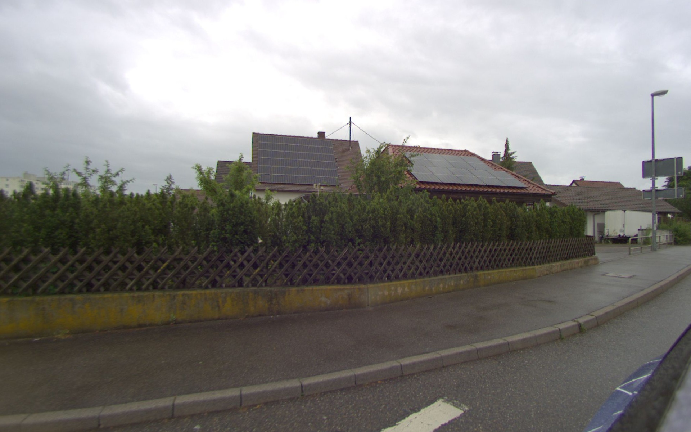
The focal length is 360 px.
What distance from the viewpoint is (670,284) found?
7.71 meters

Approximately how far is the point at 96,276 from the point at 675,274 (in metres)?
12.2

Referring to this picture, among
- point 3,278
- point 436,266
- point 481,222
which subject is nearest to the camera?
point 3,278

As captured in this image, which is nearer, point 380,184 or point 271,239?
point 271,239

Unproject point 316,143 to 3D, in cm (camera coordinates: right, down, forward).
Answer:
(-207, -573, 3087)

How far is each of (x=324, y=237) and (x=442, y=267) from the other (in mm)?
2440

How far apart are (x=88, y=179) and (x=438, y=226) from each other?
29.6 ft

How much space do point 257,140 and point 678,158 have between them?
2675 centimetres

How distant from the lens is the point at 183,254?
16.9ft

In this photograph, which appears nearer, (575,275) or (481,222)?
(481,222)

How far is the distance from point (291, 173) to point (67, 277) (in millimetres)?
23702

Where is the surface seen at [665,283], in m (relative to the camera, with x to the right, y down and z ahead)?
(6.85, 1.46, 7.54)

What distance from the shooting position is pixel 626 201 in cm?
3002

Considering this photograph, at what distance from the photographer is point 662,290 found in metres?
7.32

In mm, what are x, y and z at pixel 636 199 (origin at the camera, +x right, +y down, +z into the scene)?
(25365, -1025, 30629)

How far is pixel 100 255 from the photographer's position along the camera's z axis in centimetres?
458

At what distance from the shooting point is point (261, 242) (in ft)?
17.6

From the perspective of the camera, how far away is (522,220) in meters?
8.63

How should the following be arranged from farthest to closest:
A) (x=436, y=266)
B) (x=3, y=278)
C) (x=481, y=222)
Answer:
(x=481, y=222), (x=436, y=266), (x=3, y=278)

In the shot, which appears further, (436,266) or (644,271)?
(644,271)

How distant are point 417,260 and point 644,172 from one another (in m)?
19.2

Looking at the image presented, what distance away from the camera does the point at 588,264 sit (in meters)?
10.7

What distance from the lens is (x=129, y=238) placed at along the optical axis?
185 inches
